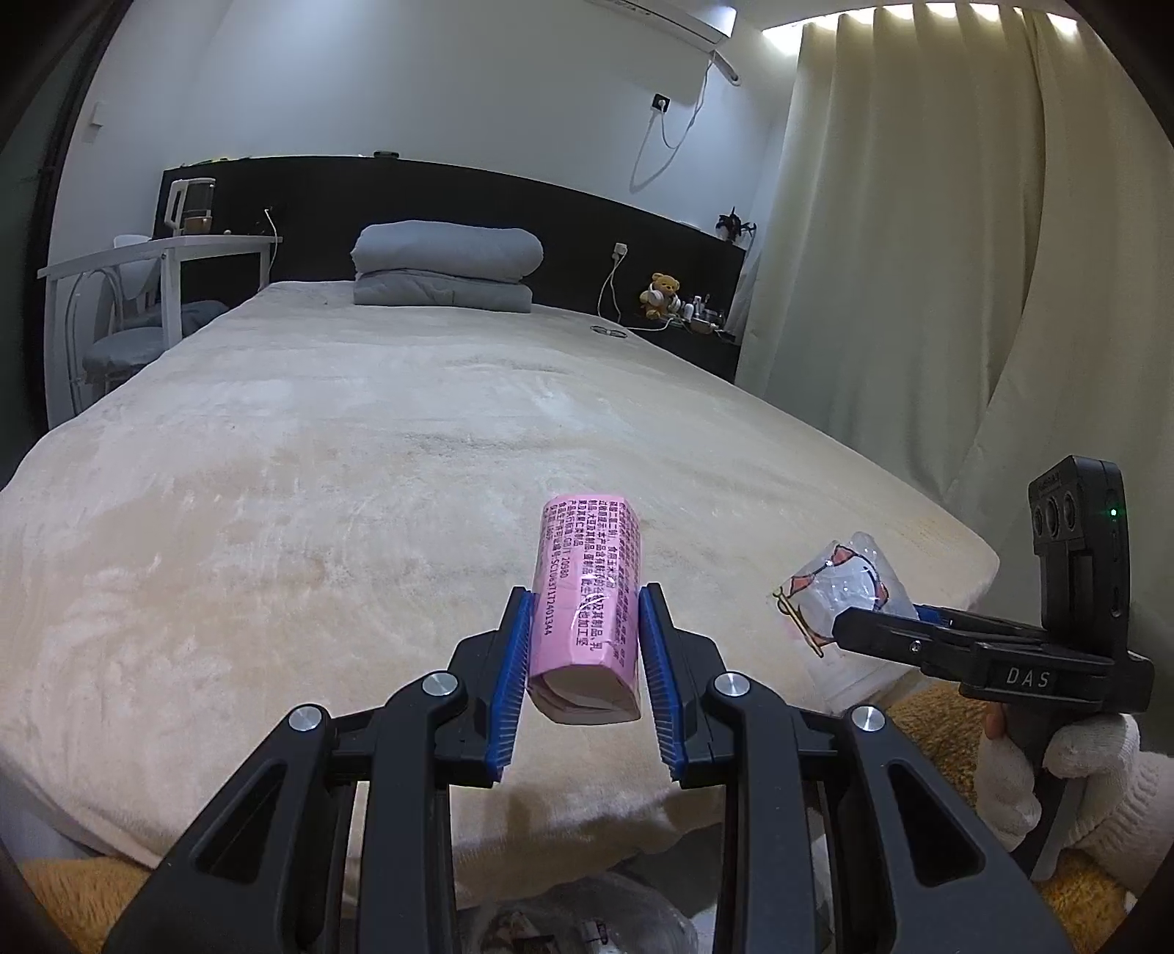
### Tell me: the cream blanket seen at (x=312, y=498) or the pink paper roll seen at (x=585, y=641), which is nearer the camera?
the pink paper roll

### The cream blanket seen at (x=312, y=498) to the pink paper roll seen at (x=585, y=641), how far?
31.4 cm

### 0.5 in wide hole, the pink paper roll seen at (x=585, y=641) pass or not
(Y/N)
N

